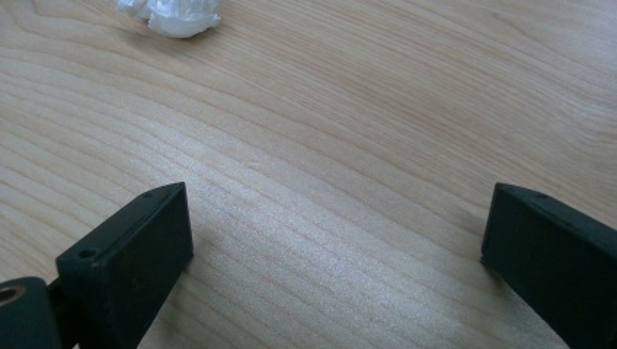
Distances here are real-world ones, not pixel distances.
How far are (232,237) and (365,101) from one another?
0.242 feet

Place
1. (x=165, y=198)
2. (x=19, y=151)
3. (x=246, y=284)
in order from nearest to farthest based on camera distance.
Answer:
1. (x=165, y=198)
2. (x=246, y=284)
3. (x=19, y=151)

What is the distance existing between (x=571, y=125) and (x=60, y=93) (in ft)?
0.677

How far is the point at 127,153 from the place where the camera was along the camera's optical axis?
118mm

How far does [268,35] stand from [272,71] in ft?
0.072

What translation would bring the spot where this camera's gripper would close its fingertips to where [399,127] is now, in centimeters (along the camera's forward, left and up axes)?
(0.9, -2.7, 2.7)

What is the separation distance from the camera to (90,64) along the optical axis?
5.38 inches

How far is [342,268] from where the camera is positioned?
0.328 feet

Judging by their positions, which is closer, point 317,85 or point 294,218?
point 294,218

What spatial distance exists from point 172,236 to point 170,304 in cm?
3.2

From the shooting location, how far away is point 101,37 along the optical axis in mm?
144

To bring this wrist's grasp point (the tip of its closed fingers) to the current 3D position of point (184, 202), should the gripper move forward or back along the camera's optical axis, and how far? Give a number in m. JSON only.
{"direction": "back", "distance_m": 0.030}

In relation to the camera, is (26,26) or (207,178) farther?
(26,26)

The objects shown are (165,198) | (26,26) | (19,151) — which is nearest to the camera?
(165,198)

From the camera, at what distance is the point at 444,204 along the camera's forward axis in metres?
0.108

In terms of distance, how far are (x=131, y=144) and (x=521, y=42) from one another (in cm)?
17.1

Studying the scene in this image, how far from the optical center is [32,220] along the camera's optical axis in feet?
0.353

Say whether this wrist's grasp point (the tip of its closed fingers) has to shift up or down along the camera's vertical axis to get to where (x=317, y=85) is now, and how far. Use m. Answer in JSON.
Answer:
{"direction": "up", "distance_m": 0.046}

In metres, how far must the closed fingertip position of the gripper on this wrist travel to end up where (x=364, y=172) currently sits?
0.015

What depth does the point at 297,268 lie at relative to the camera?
0.100 metres

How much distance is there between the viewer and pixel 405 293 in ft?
0.317

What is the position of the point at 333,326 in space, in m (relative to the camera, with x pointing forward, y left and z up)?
(0.093, -0.008, -0.045)

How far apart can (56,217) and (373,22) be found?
0.150 meters

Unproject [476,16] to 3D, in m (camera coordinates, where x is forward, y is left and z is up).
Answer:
(0.148, -0.080, 0.075)

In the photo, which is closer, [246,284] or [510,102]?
[246,284]

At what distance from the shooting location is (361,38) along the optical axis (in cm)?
14.2

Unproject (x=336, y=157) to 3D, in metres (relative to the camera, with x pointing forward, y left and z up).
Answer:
(0.116, -0.011, 0.006)
